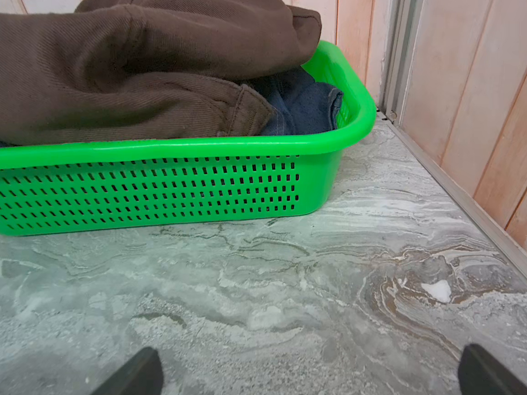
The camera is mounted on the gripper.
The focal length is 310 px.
What side-to-side motion aligns the claw with the green basket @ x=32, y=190? Round it.
=> 21 centimetres left
how much further does the gripper need to advance to be level with the green basket
Round it.
=> about 15 centimetres
